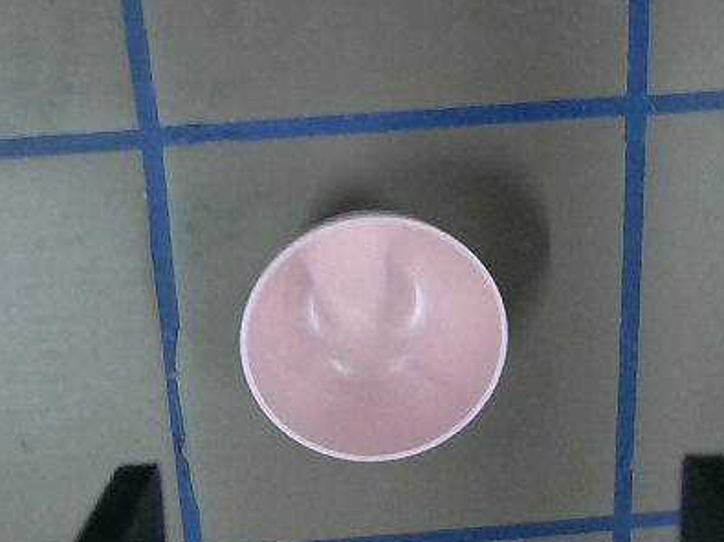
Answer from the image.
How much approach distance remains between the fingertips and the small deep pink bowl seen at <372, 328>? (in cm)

26.5

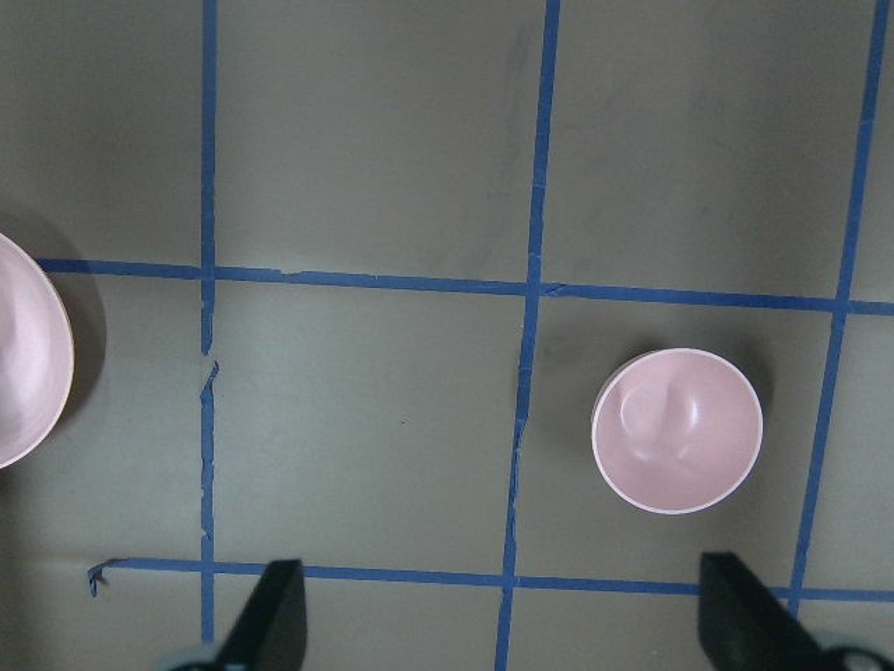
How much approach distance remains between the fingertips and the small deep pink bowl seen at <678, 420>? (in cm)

33.3

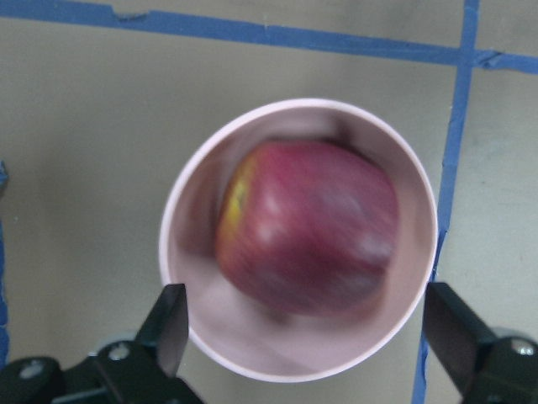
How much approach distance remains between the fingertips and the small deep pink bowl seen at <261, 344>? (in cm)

1.5

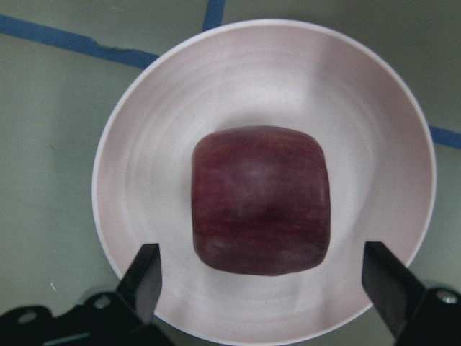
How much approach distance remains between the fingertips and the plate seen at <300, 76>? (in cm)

5.1

